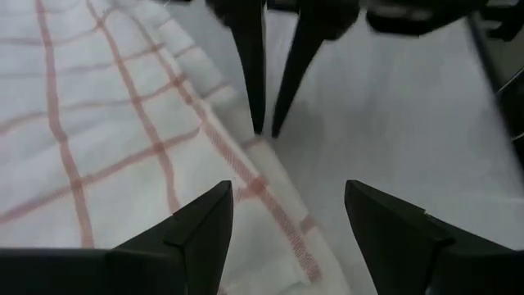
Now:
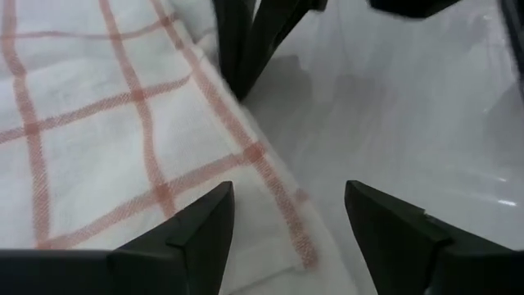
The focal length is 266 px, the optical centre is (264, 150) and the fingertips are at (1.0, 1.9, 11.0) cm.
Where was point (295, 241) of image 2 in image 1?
[299, 258]
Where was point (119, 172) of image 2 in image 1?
[147, 214]
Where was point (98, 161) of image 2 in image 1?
[130, 207]
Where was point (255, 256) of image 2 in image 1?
[267, 277]
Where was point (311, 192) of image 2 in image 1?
[319, 219]
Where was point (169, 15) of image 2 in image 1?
[179, 76]
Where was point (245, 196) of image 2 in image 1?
[252, 223]
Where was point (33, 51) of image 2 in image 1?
[72, 120]
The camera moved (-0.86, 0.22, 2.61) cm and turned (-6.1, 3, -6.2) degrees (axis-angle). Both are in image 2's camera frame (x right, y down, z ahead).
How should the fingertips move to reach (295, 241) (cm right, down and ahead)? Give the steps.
In image 1: (299, 258)
Lens distortion: small
With the camera's turn undone = (299, 258) rotated by (6.1, -3, 6.2) degrees = (274, 228)
Parallax in x = 274 - 295 = -21 px
Pixels from centre = 274 - 264 = 10 px
Depth = (focal length × move right - pixels from centre × move ahead) / parallax = (266 × (-0.86) - 10 × 2.61) / (-21) = (-228.76 - 26.1) / (-21) = -254.86 / (-21) = 12.1 cm
Right of the camera = (x - centre x) × depth / focal length = (295 - 264) × 12.1 / 266 = 1.4 cm
Down from the camera = (y - centre y) × depth / focal length = (241 - 150) × 12.1 / 266 = 4.1 cm
Offset = (right, down, depth) - fingertips = (1.4, 4.1, 12.1) - (1.0, 1.9, 11.0) = (0.4, 2.2, 1.1) cm
Is that point where the fingertips would close? no
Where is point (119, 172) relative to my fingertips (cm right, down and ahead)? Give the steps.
In image 1: (147, 214)
Lens distortion: small
With the camera's turn undone = (147, 214) rotated by (6.1, -3, 6.2) degrees = (127, 172)
Parallax in x = 127 - 119 = 8 px, too small to triangulate
Depth ≈ 13.4 cm
Right of the camera = (x - centre x) × depth / focal length = (119 - 264) × 13.4 / 266 = -7.3 cm
Down from the camera = (y - centre y) × depth / focal length = (172 - 150) × 13.4 / 266 = 1.1 cm
Offset = (right, down, depth) - fingertips = (-7.3, 1.1, 13.4) - (1.0, 1.9, 11.0) = (-8.3, -0.8, 2.4) cm
Is that point where the fingertips would close? no
